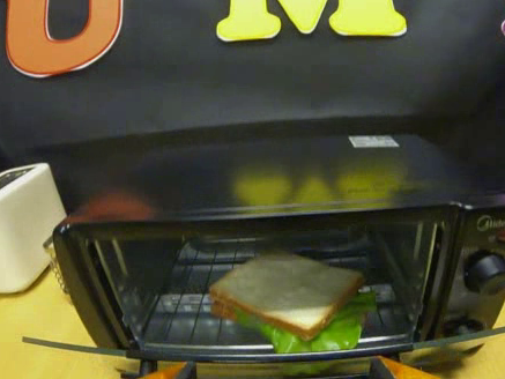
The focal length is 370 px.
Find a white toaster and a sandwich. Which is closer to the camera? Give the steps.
White toaster: pixel (1, 218), depth ≈ 37.0 cm
Sandwich: pixel (284, 294), depth ≈ 28.9 cm
Comparison: 28.9 < 37.0
Closer: sandwich
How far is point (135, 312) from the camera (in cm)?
28.5
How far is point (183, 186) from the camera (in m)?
0.269
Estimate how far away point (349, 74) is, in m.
0.560
